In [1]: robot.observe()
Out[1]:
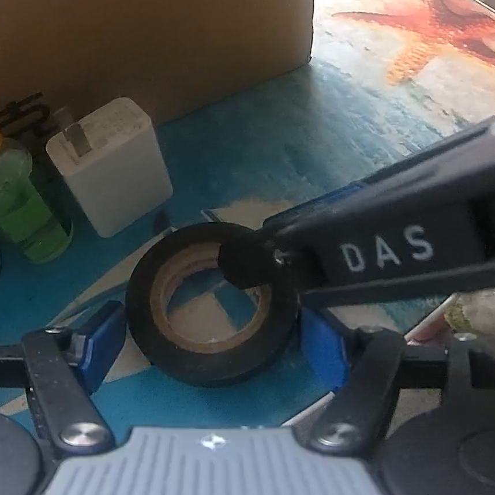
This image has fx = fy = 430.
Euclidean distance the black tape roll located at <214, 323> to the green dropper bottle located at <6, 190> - 9.5 centimeters.
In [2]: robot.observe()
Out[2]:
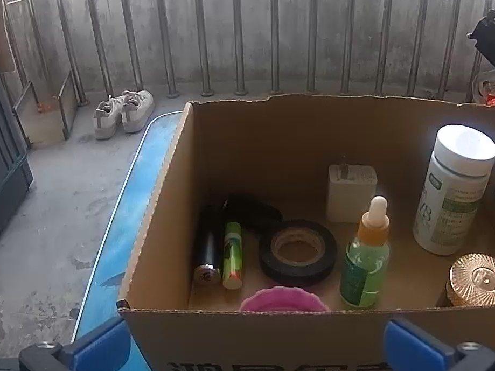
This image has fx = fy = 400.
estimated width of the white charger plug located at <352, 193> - 4.3 centimeters.
